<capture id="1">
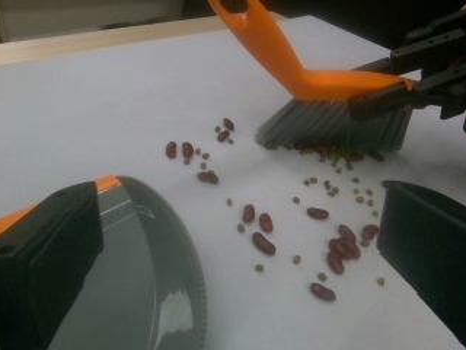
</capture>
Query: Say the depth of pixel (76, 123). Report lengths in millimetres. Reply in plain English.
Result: 260 millimetres from the camera.
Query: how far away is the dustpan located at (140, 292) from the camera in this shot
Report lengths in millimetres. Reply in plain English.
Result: The camera is 166 millimetres from the dustpan located at (140, 292).
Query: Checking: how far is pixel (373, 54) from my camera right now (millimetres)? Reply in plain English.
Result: Around 534 millimetres.
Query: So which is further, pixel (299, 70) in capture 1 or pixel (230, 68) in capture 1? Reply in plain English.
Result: pixel (230, 68) in capture 1
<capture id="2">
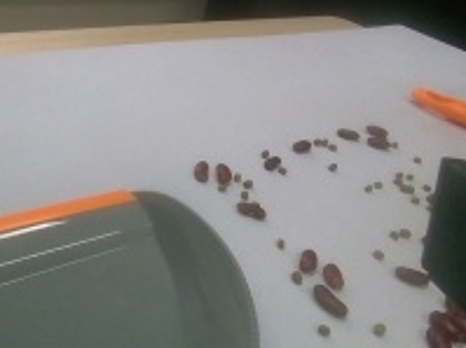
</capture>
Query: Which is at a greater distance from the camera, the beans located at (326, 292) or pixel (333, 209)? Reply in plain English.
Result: Pixel (333, 209) lies farther out.
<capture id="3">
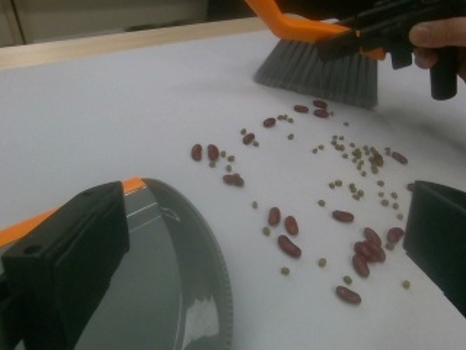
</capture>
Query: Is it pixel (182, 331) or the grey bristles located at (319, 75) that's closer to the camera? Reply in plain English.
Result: It's pixel (182, 331).
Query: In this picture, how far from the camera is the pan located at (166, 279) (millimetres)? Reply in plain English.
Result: Roughly 175 millimetres from the viewpoint.
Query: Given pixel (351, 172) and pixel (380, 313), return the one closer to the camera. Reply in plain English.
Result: Pixel (380, 313) is nearer the lens.
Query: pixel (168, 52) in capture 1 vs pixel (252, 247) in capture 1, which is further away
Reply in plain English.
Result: That would be pixel (168, 52) in capture 1.
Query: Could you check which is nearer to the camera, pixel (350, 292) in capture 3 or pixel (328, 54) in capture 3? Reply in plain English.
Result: Pixel (350, 292) in capture 3 is nearer the lens.
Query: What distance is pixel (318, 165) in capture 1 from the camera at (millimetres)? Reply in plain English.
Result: It's roughly 282 millimetres from the lens.
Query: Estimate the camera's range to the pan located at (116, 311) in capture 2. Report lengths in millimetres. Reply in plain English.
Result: I'd estimate 205 millimetres.
